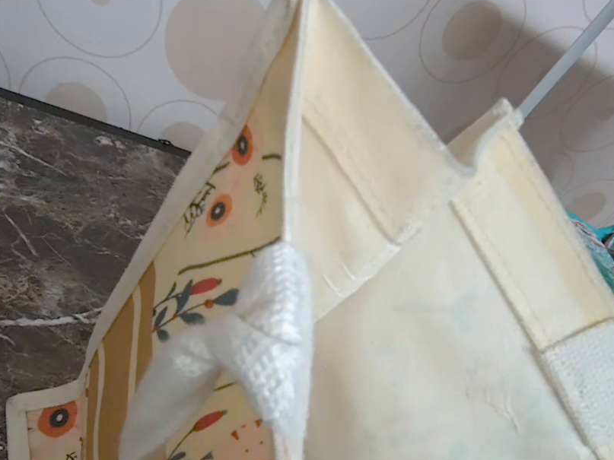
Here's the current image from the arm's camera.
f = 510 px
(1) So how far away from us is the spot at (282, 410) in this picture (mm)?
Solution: I'd estimate 86 millimeters.
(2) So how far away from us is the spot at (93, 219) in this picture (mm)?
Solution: I'd estimate 432 millimeters.
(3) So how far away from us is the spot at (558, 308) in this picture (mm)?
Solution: I'd estimate 198 millimeters.
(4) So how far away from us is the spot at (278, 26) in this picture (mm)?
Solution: I'd estimate 153 millimeters.
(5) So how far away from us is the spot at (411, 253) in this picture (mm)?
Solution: I'd estimate 206 millimeters.
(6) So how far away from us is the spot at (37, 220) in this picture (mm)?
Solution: I'd estimate 406 millimeters.
